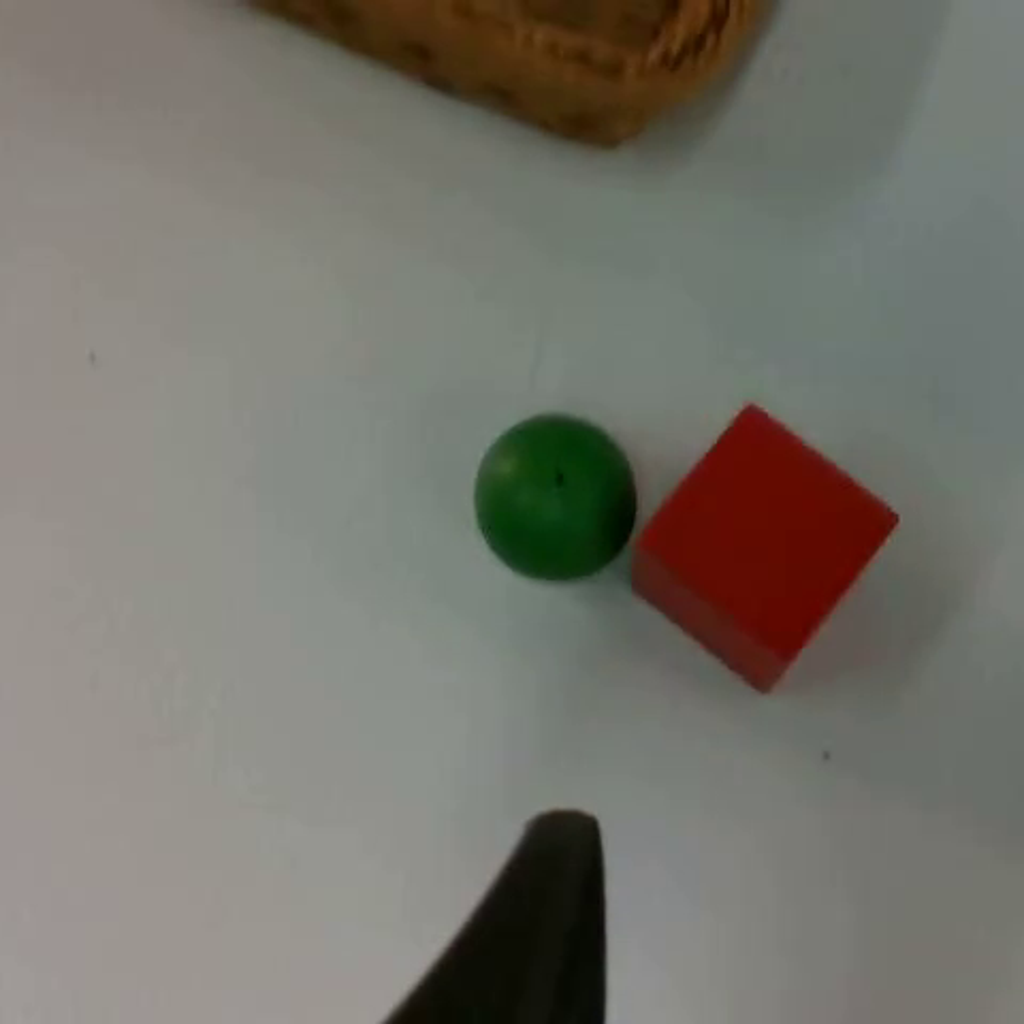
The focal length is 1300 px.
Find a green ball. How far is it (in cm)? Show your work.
Pixel: (555, 498)
Opposite edges: (555, 414), (555, 581)
Span in the image = 581 − 414 = 167 px
Real span ≈ 4.4 cm
Distance from the camera = focal length × real span / span in the image = 1300 × 4.4 / 167 = 34.3 cm
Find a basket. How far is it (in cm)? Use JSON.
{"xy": [560, 65], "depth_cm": 33.4}
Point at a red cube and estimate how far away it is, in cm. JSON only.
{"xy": [764, 542], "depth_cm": 32.5}
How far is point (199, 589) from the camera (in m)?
0.362
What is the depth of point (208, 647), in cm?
35.8
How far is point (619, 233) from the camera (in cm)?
40.0
